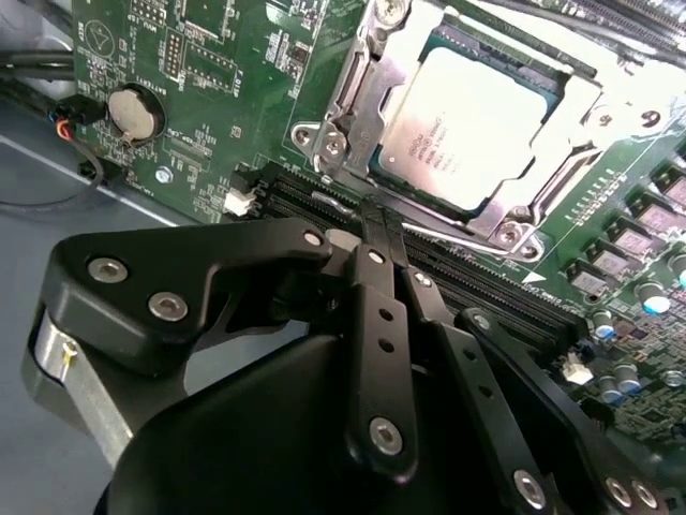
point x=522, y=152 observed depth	0.13 meters
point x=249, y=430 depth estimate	0.06 meters
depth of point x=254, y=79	0.15 meters
